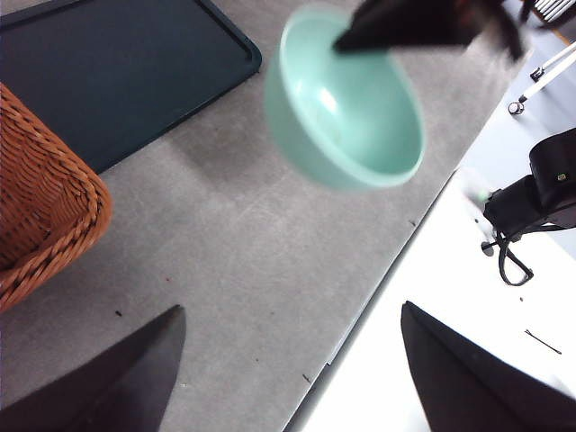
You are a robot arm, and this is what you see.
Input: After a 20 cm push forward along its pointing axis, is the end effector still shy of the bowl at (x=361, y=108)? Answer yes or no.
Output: Yes
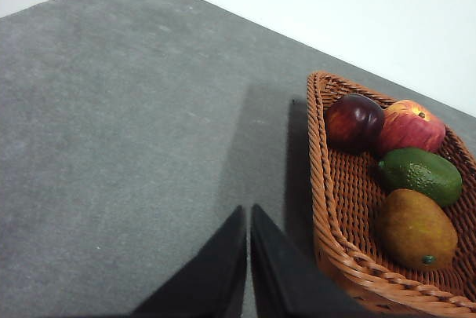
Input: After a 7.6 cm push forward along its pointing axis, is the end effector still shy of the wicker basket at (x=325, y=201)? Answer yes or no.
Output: Yes
